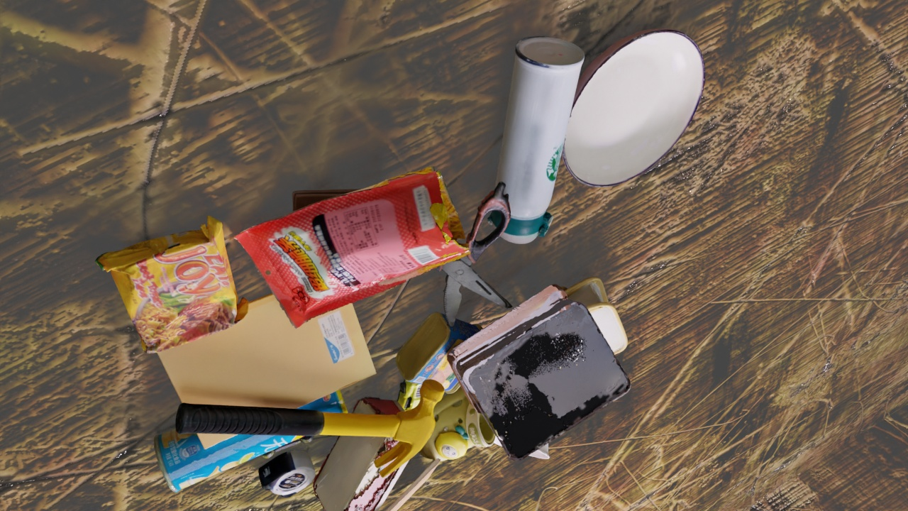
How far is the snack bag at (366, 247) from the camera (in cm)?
63.7
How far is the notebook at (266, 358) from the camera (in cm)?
71.8
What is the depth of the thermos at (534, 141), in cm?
69.3
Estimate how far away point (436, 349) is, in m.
0.84
